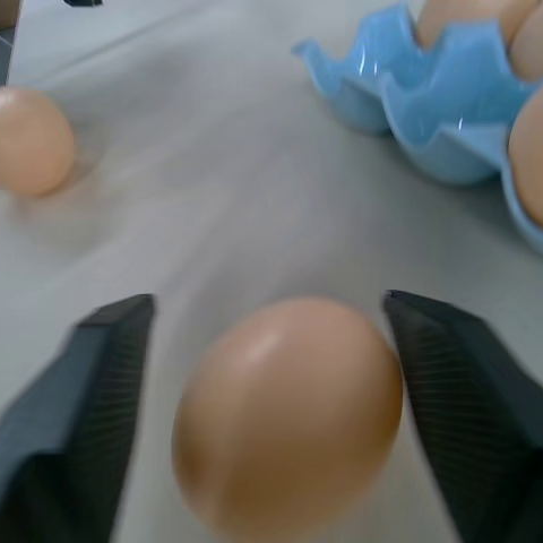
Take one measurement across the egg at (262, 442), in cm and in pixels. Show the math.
Physical size ≈ 4.6 cm
Opposite edges: (189, 505), (384, 339)
Size in the image = √((384 − 189)² + (505 − 339)²) = 256 px
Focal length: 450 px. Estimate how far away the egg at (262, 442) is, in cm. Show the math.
Depth = focal length × physical size / size in the image = 450 × 4.6 / 256 = 8.1 cm
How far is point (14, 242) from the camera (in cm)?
17.3
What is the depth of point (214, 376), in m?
0.080
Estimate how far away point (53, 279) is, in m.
0.157
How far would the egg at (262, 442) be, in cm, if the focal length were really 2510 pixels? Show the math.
Depth = focal length × physical size / size in the image = 2510 × 4.6 / 256 = 45.1 cm
